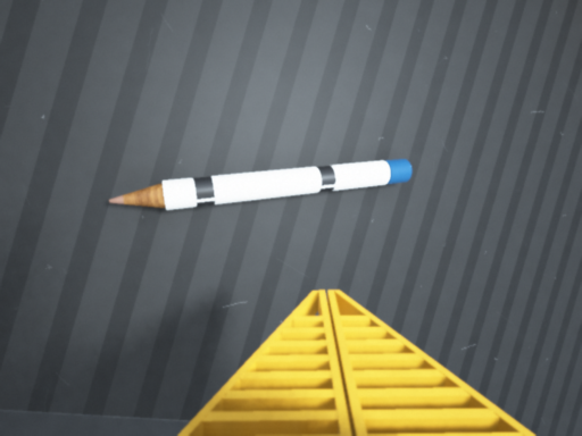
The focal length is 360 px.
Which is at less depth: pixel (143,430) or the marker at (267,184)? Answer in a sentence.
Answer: Out of pixel (143,430) and the marker at (267,184), closest to the camera is the marker at (267,184).
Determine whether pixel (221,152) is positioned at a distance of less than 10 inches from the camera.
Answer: Yep
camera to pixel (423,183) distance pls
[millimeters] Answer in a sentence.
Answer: From the lens, pixel (423,183) is about 198 millimeters away.
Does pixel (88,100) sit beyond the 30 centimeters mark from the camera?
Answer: Nope
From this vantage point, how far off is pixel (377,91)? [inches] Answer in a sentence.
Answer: Pixel (377,91) lies at roughly 7.2 inches from the camera.
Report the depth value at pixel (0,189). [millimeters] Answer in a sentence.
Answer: Pixel (0,189) appears at a camera distance of 133 millimeters.
